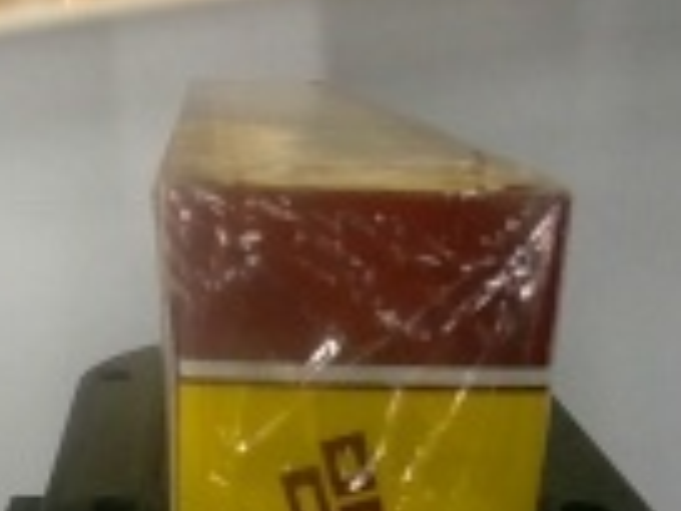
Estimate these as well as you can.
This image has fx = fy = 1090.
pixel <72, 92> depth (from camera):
26.2 cm
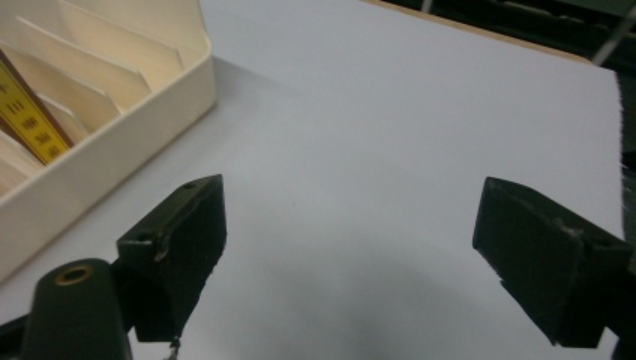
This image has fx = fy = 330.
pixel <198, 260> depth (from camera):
7.9 cm
